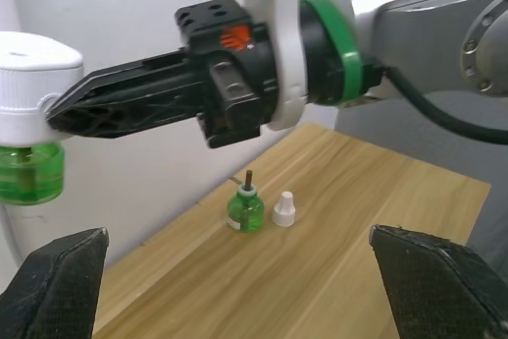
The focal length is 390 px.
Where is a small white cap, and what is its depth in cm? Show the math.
Position in the image: (285, 208)
Endpoints: (284, 192), (284, 226)
Span in pixels = 226 - 192 = 34 px
Physical span ≈ 4.3 cm
Distance from the camera = focal length · physical span / span in pixels = 390 · 4.3 / 34 = 49.3 cm
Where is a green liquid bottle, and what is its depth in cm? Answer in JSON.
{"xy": [22, 173], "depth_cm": 20.3}
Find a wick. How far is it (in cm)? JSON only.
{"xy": [245, 210], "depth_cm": 46.8}
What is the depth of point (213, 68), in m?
0.165
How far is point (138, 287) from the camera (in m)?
0.422
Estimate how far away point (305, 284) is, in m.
0.416
